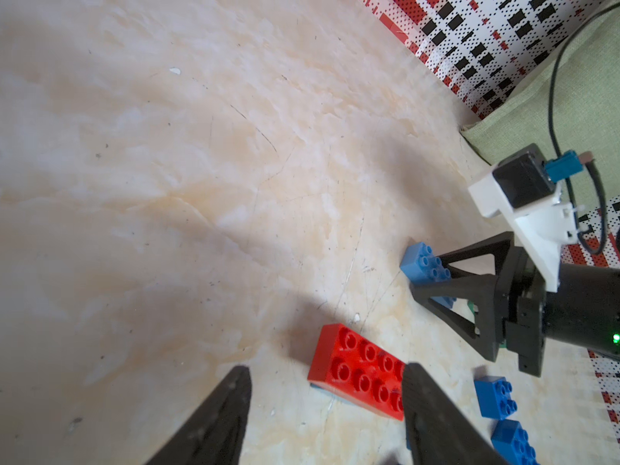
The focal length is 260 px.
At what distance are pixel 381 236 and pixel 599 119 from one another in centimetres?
44.0

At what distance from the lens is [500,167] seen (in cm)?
16.9

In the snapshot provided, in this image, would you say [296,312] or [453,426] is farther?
[296,312]

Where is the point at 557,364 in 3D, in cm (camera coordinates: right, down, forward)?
(39.3, 19.7, 39.3)

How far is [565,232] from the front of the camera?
0.542 ft

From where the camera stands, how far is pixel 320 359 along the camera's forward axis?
0.520 ft

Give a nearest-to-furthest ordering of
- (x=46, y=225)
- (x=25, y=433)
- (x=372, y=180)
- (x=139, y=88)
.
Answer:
(x=25, y=433), (x=46, y=225), (x=139, y=88), (x=372, y=180)

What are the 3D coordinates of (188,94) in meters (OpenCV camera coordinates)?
(-0.087, -0.093, 0.194)

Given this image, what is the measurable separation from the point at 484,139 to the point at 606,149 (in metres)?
0.200

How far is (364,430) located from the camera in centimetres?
18.5

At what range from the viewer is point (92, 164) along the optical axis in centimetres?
14.9

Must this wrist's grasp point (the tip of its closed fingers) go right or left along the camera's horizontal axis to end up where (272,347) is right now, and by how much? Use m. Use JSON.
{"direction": "left", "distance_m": 0.029}

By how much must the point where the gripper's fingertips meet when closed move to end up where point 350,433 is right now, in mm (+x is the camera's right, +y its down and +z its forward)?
(22, 79, 83)

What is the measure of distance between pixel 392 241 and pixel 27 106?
27.1cm

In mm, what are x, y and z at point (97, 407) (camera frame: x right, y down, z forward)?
(-93, 72, 121)

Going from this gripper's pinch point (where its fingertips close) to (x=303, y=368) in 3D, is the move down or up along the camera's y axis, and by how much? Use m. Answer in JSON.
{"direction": "down", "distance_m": 0.035}

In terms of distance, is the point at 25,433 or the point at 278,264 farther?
the point at 278,264

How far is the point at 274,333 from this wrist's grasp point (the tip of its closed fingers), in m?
0.084

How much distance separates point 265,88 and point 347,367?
8.75 inches

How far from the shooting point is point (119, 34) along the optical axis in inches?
7.08

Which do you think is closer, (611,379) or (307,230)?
(307,230)

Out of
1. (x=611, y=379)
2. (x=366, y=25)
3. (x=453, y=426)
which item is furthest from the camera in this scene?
(x=611, y=379)

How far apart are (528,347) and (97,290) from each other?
0.268m

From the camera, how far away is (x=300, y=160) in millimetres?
233

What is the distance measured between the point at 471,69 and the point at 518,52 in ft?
0.268

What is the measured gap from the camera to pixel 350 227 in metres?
0.241

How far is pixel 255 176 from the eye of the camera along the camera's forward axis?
0.203 m
